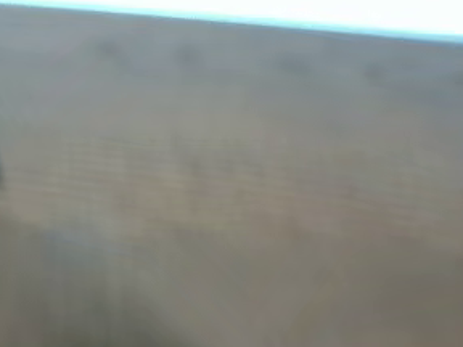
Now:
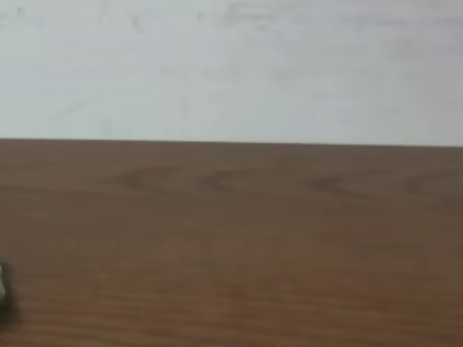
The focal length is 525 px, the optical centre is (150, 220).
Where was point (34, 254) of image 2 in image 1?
[14, 121]
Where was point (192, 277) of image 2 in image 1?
[158, 149]
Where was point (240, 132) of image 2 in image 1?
[217, 6]
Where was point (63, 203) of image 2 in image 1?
[40, 71]
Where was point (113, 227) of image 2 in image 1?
[88, 98]
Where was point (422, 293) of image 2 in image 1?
[359, 174]
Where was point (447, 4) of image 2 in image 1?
out of view
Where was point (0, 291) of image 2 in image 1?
out of view
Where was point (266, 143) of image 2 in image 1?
[241, 19]
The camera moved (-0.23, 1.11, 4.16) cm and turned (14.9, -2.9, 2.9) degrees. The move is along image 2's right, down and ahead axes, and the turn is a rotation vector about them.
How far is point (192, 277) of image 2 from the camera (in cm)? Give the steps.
Same point in image 1: (158, 149)
Lens distortion: small
Corrected for the turn = (158, 149) rotated by (-14.9, 2.9, -2.9) degrees = (185, 285)
Parallax in y = 285 − 277 = 8 px, too small to triangulate
Depth by eye ≈ 39.5 cm
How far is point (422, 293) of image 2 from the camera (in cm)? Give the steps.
Same point in image 1: (359, 174)
Lens distortion: small
Corrected for the turn = (359, 174) rotated by (-14.9, 2.9, -2.9) degrees = (393, 300)
Parallax in x = 393 − 422 = -29 px
Pixels from centre = 393 − 150 = 243 px
Depth = (focal length × move right − pixels from centre × move ahead) / parallax = (525 × (-0.23) − 243 × 4.16) / (-29) = (-120.75 − 1010.88) / (-29) = -1131.63 / (-29) = 39.0 cm
